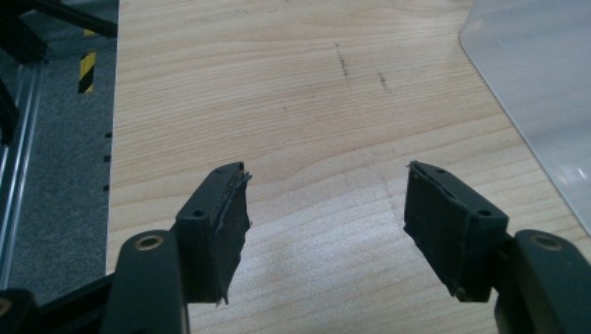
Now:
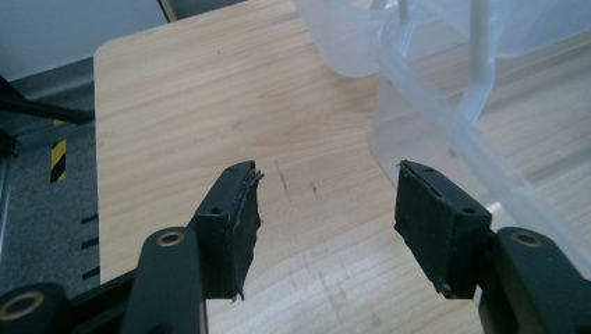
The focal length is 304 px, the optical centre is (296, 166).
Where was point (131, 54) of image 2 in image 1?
out of view
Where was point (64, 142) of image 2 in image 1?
[94, 55]
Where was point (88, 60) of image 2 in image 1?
out of view
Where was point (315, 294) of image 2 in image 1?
[374, 198]
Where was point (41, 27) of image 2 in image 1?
out of view
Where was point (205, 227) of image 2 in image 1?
on the gripper
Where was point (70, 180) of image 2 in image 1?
[97, 93]
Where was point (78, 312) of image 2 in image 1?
on the gripper
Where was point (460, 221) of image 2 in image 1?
on the gripper
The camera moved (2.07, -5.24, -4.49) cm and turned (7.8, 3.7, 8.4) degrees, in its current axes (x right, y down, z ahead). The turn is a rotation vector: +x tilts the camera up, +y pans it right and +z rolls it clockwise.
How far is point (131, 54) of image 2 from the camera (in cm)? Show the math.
Match in image 1: out of view, so can't triangulate
Depth ≈ 35.8 cm
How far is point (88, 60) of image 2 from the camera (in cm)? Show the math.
Match in image 1: out of view, so can't triangulate
Depth ≈ 125.6 cm
